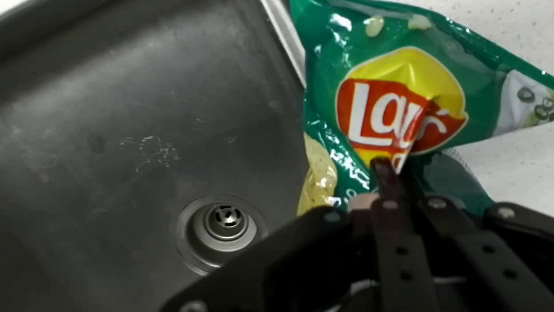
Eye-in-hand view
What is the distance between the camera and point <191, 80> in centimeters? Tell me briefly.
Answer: Looking through the camera, point <191, 80> is about 44.1 centimetres away.
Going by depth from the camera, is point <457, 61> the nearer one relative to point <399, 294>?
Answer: No.
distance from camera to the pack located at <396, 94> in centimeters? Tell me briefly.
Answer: Relative to the camera, the pack located at <396, 94> sits at a depth of 14.3 centimetres.
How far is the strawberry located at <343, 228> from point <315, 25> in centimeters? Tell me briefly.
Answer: I can't see the strawberry here.
